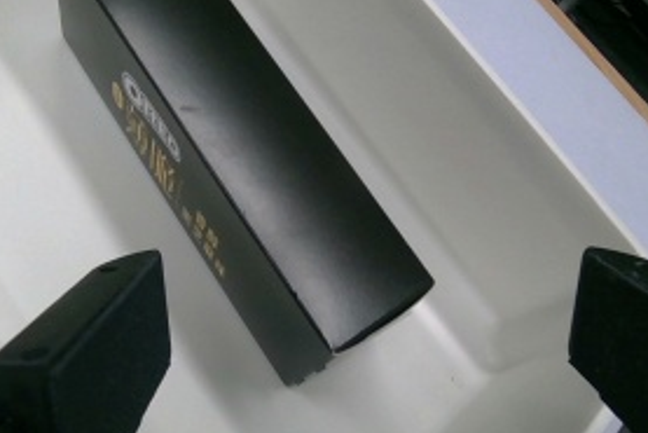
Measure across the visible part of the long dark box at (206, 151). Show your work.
Actual size ≈ 6.8 cm
Endpoints: (158, 185), (294, 90)
Size in the image = √((294 - 158)² + (185 - 90)²) = 166 px
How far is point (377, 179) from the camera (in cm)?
25.9
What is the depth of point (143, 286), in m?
0.086
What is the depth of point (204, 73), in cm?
17.8
